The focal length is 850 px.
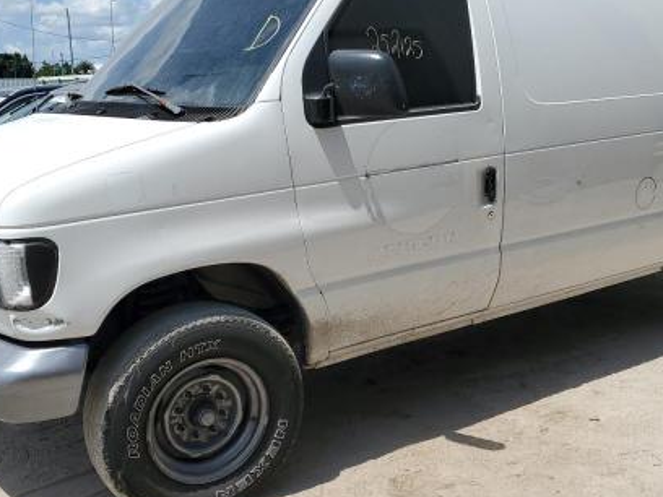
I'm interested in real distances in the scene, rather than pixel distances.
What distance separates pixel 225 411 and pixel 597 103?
7.90 ft

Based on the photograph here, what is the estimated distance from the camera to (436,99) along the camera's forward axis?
377 centimetres

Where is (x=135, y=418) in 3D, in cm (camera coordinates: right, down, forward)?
(-71, 62, 312)

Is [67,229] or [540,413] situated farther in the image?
[540,413]

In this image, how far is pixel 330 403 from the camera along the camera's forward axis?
4514 millimetres

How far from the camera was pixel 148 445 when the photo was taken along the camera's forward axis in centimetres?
320

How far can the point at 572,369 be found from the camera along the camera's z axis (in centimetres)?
488

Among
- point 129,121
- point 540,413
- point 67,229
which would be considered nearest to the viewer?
point 67,229

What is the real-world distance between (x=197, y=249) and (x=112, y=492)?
3.32ft

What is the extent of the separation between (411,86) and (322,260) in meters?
0.87

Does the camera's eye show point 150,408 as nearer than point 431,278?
Yes

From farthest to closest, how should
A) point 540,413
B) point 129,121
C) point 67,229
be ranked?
point 540,413 → point 129,121 → point 67,229

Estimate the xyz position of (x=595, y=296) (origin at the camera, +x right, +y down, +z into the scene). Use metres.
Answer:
(1.98, 0.36, 6.39)

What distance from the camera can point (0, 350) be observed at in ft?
10.0

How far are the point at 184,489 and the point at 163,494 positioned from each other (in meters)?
0.09

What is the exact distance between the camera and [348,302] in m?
3.64

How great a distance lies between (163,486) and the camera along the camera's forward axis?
325 cm

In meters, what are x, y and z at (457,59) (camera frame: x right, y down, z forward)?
(0.57, -0.85, 3.85)

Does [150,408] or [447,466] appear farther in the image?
[447,466]

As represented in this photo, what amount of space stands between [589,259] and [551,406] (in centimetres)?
80

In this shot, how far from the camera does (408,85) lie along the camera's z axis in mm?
3707

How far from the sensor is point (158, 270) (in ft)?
10.2

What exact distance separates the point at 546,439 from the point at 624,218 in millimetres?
1328
